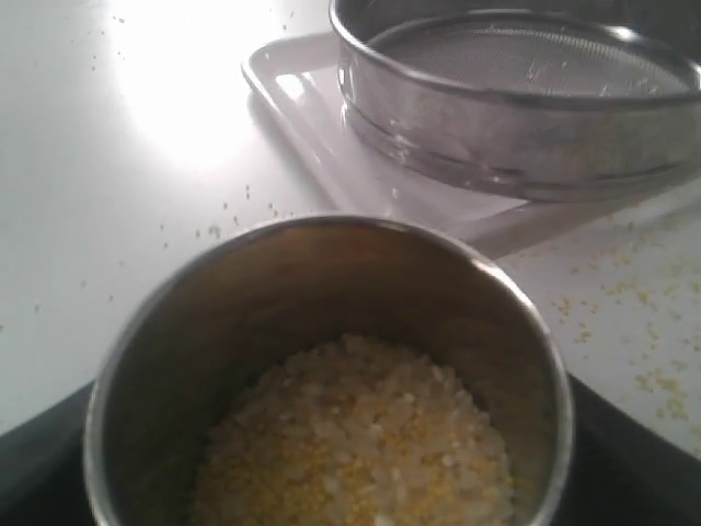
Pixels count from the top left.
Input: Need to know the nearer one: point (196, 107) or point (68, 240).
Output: point (68, 240)
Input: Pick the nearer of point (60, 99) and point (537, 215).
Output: point (537, 215)
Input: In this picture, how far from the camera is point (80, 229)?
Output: about 240 millimeters
